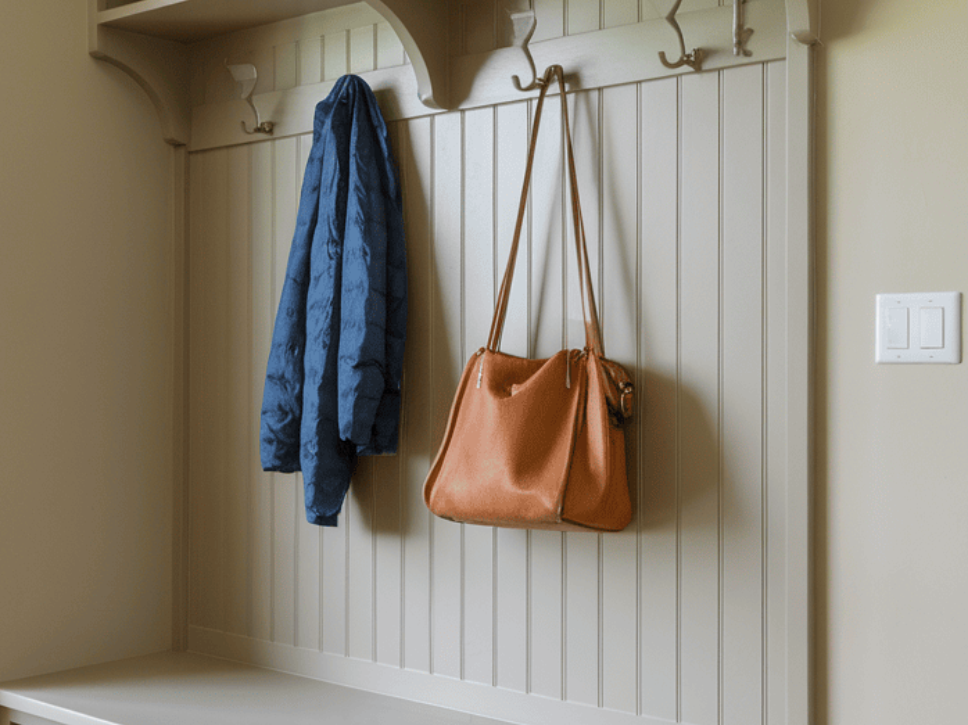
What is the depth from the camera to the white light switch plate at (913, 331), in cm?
183.0
